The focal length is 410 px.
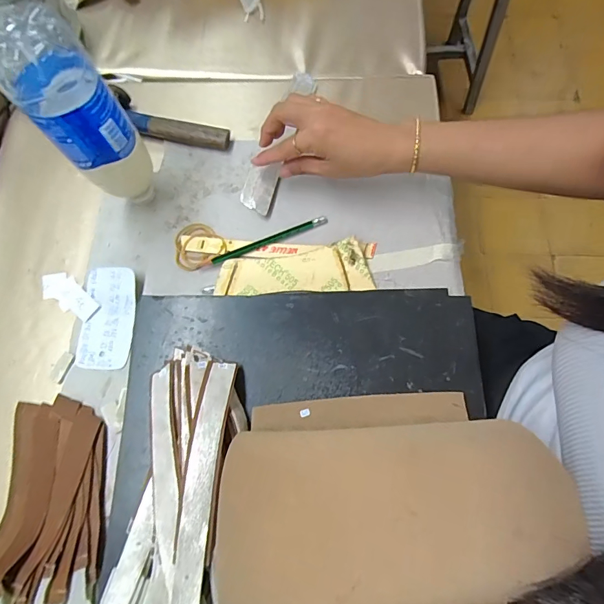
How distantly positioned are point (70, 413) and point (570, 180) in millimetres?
506

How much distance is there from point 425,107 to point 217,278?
341 mm

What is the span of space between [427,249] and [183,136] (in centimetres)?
30.4

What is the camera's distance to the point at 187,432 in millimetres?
304

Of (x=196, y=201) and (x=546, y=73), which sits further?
(x=546, y=73)

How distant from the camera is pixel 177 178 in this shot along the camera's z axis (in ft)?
1.54

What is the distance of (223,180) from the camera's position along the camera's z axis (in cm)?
46.7

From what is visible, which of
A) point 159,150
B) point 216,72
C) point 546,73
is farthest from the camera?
point 546,73

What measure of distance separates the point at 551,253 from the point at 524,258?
0.241 feet

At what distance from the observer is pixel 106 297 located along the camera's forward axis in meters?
0.42

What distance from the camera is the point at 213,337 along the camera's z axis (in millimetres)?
363

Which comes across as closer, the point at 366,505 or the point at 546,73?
the point at 366,505

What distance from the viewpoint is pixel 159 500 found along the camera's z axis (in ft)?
0.96

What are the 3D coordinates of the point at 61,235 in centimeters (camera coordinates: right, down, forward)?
(-26.3, -7.2, 44.6)

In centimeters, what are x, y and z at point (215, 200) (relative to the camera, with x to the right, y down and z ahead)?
(-9.8, -11.4, 45.9)

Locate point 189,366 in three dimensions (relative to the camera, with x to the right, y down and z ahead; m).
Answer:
(-0.091, 0.052, 0.327)

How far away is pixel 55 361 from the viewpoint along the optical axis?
1.326 ft

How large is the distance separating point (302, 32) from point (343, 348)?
1.492ft

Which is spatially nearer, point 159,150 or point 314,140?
point 314,140

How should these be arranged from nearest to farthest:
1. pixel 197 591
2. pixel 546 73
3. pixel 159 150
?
pixel 197 591
pixel 159 150
pixel 546 73

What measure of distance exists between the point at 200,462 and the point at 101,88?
29.5 cm

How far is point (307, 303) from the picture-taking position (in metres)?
0.37

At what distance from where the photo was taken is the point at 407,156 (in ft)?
1.28
